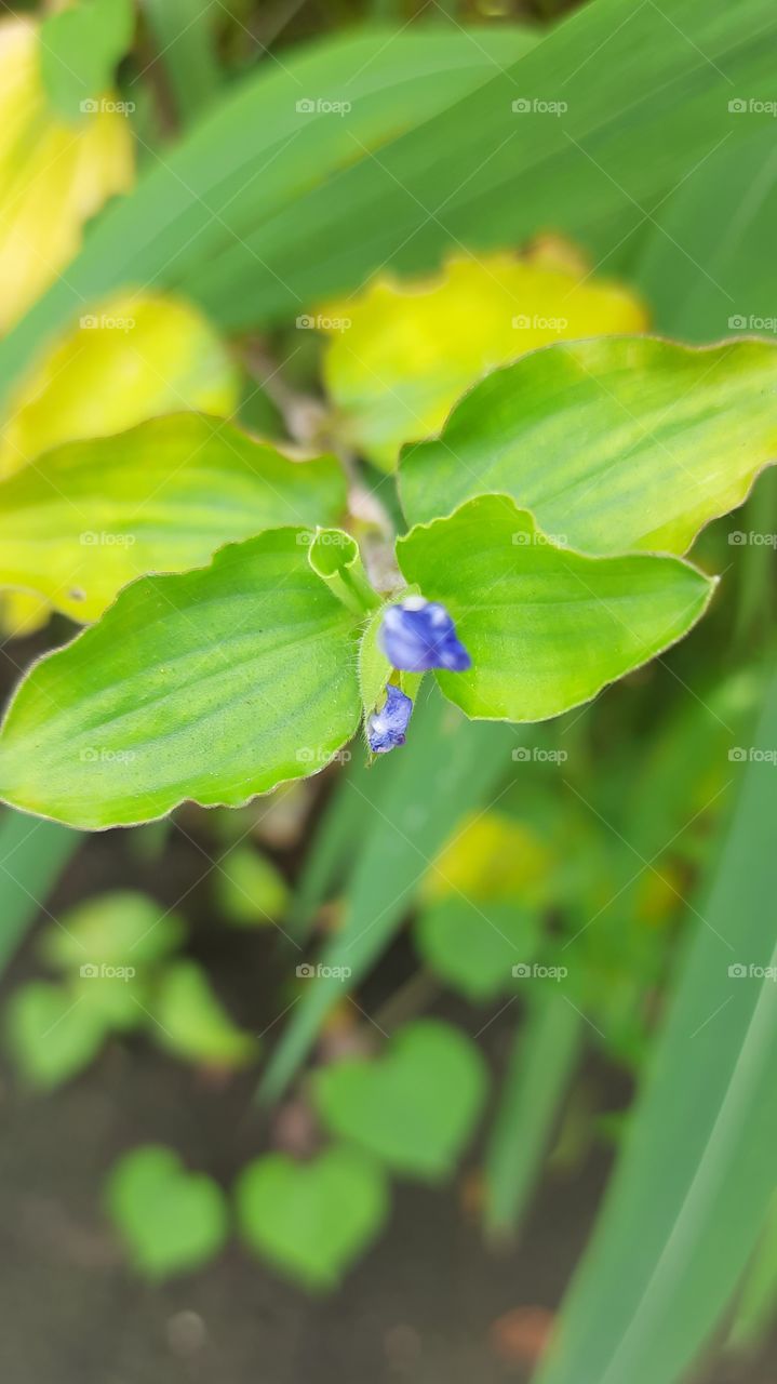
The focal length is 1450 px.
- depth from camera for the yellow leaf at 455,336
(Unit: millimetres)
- 205 millimetres.
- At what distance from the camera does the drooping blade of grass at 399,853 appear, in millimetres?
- 229 millimetres.
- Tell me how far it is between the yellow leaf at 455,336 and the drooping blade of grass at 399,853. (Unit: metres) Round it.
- 0.08 metres.
